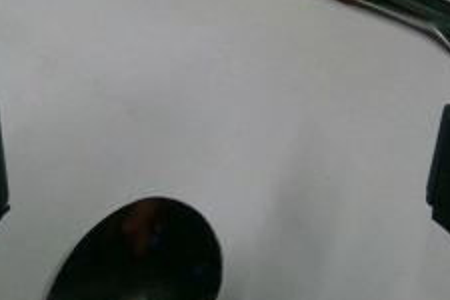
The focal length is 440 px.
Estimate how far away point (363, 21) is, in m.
0.207
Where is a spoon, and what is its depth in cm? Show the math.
Location: (139, 281)
Edge pixels: (65, 264), (221, 264)
Size in pixels = 221 − 65 = 156 px
Physical size ≈ 4.0 cm
Depth = focal length × physical size / size in pixels = 440 × 4.0 / 156 = 11.3 cm
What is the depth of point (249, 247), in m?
0.131
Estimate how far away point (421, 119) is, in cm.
17.3
